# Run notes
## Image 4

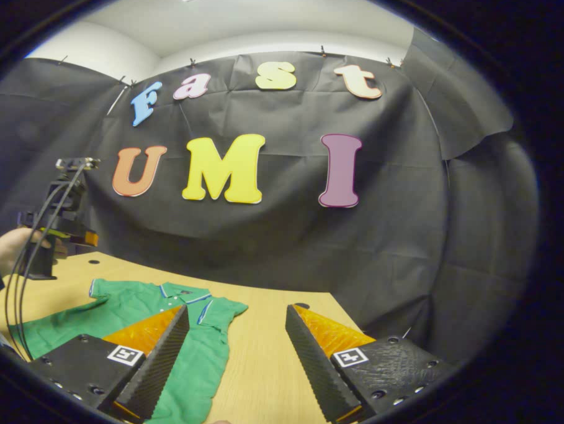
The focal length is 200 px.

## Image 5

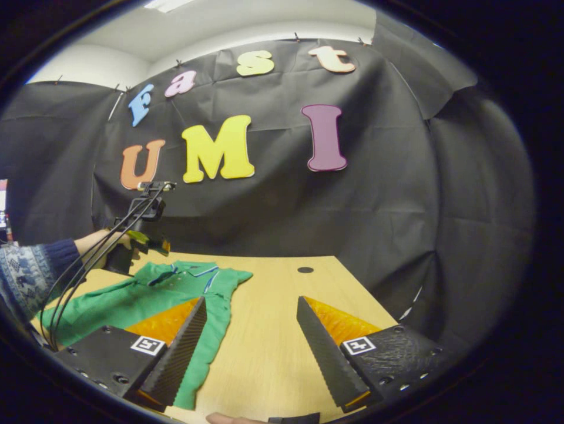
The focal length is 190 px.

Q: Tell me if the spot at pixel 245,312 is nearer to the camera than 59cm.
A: Yes
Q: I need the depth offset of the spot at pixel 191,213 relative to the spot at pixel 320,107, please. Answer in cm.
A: Approx. 11.8cm
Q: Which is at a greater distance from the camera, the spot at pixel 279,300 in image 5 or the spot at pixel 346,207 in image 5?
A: The spot at pixel 346,207 in image 5
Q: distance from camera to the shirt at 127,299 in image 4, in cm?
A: Approx. 37.3cm
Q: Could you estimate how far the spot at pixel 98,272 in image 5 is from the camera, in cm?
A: Approx. 38.7cm
